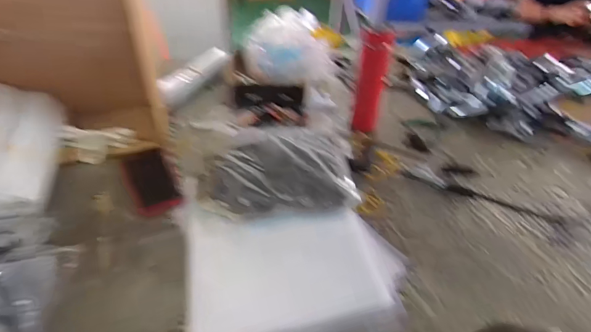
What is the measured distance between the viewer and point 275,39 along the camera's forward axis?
86.8 centimetres

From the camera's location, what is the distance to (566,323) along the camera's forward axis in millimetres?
462

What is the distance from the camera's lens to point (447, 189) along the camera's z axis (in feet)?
2.122

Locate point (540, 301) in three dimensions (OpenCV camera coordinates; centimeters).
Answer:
(34.2, 18.9, 48.2)

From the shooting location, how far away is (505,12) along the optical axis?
2.351 meters

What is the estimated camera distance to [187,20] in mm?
1533

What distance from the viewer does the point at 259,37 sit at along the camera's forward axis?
88.0 cm

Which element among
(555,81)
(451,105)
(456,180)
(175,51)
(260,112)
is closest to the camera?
(456,180)

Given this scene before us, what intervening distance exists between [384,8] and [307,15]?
77.0 cm

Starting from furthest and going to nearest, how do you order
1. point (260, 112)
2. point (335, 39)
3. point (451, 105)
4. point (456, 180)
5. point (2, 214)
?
point (335, 39), point (451, 105), point (260, 112), point (456, 180), point (2, 214)

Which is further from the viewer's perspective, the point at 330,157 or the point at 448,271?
the point at 330,157

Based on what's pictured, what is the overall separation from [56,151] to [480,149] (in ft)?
2.788

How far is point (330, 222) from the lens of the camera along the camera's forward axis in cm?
55.4

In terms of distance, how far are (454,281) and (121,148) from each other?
64.0 cm

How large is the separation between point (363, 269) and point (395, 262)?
0.052 m

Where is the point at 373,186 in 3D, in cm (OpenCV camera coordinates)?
(14.5, 3.9, 65.1)

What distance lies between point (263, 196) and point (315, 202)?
83 millimetres

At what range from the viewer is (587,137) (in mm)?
806

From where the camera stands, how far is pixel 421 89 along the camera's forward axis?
3.133 feet

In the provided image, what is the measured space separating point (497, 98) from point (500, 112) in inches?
1.45

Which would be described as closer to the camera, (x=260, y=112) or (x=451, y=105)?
(x=260, y=112)

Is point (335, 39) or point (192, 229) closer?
point (192, 229)

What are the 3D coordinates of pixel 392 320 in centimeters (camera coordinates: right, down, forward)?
(12.5, 19.9, 45.5)
